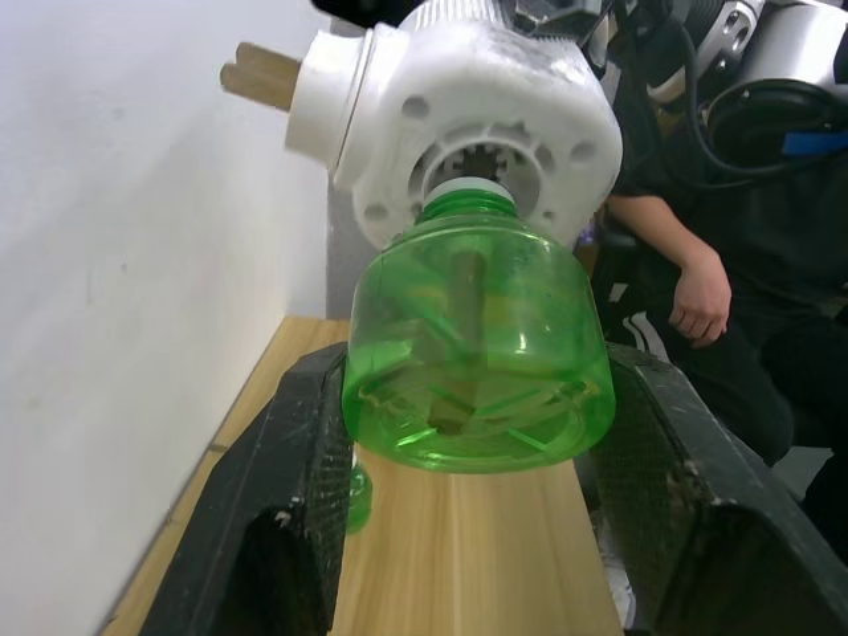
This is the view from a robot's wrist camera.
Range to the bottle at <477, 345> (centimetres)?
About 7.2 centimetres.
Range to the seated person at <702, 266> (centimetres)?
About 87.6 centimetres.
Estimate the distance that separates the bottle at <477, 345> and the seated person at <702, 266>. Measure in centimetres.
93.8 centimetres
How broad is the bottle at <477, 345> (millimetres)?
Somewhere near 39 millimetres.
